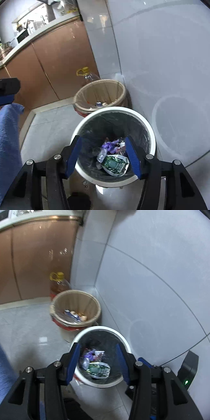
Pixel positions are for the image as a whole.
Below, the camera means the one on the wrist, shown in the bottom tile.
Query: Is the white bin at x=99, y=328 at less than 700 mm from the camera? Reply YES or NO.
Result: YES.
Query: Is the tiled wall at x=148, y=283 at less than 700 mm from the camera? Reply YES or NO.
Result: YES.
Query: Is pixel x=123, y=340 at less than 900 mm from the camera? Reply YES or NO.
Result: YES.
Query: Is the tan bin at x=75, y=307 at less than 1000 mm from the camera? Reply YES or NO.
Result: YES.
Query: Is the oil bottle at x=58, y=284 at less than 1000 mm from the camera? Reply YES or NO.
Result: YES.
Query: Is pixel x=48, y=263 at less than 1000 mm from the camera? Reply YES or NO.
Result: YES.
